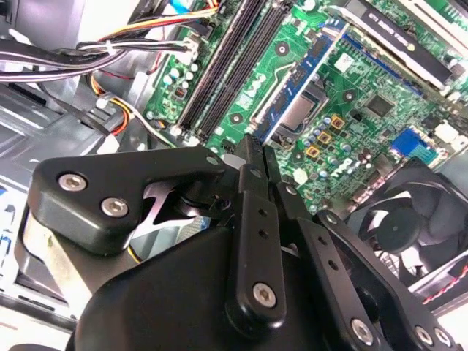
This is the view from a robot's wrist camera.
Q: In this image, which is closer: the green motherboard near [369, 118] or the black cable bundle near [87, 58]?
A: the black cable bundle
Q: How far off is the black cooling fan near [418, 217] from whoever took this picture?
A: 208 mm
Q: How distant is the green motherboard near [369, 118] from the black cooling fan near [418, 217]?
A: 107 mm
